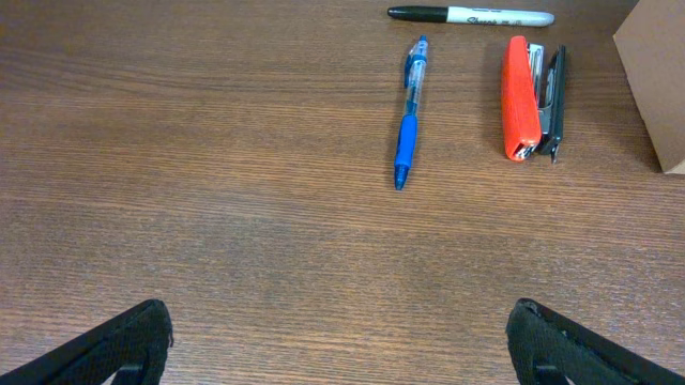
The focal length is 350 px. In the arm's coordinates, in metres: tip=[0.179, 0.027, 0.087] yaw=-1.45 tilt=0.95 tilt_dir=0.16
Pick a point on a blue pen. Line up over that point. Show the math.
Blue pen: pixel (414, 65)
Where the gripper would land: (351, 347)
Error right in the picture ≈ 0.050 m
Error up in the picture ≈ 0.198 m
Picture right, in the arm's axes = (cos(yaw), sin(yaw)) = (cos(-1.45), sin(-1.45)) = (0.121, -0.993)
Picture up, in the arm's axes = (-sin(yaw), cos(yaw)) = (0.993, 0.121)
Move = error right × picture right + error up × picture up = 0.050 × (0.121, -0.993) + 0.198 × (0.993, 0.121) = (0.203, -0.026) m
Goal = tip + move = (0.179, 0.027) + (0.203, -0.026) = (0.382, 0.001) m
Distance to move = √(0.203² + (-0.026)²) = 0.205 m
Lined up before moving (within 0.02 m)? 0.205 ≥ 0.02, so no
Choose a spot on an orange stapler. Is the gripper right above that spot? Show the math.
Orange stapler: pixel (533, 121)
Where the gripper would land: (351, 347)
Error right in the picture ≈ 0.118 m
Error up in the picture ≈ 0.131 m
Picture right, in the arm's axes = (cos(yaw), sin(yaw)) = (cos(-1.45), sin(-1.45)) = (0.121, -0.993)
Picture up, in the arm's axes = (-sin(yaw), cos(yaw)) = (0.993, 0.121)
Move = error right × picture right + error up × picture up = 0.118 × (0.121, -0.993) + 0.131 × (0.993, 0.121) = (0.144, -0.101) m
Goal = tip + move = (0.179, 0.027) + (0.144, -0.101) = (0.323, -0.074) m
Distance to move = √(0.144² + (-0.101)²) = 0.176 m
Lined up (within 0.02 m)? 0.176 ≥ 0.02, so no
